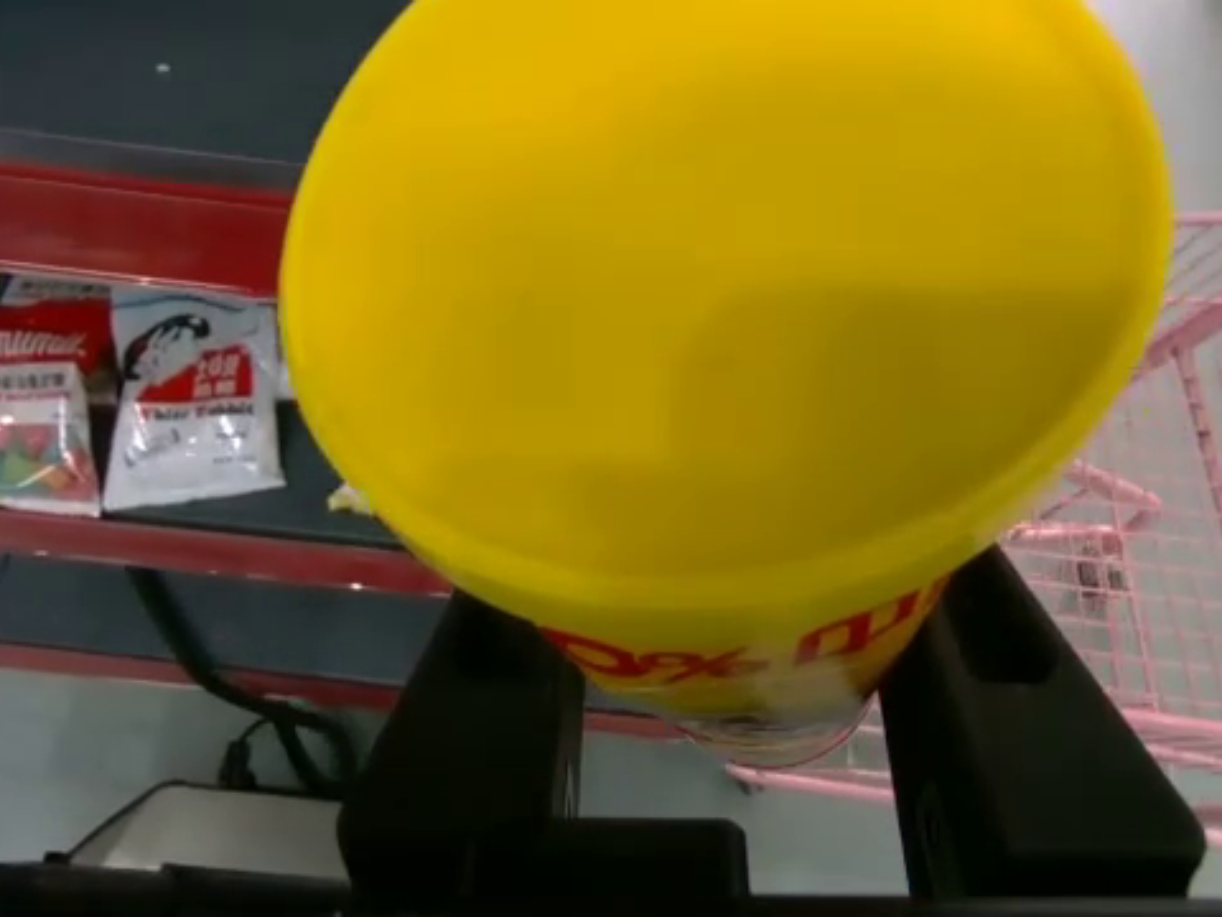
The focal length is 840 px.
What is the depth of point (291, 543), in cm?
65.0
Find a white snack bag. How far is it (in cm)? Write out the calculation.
Location: (192, 447)
Endpoints: (123, 399), (273, 399)
Apparent size = 273 - 123 = 150 px
Physical size ≈ 11.4 cm
Distance from the camera = focal length * physical size / apparent size = 840 * 11.4 / 150 = 63.8 cm
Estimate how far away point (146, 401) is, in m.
0.647
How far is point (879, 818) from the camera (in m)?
1.065
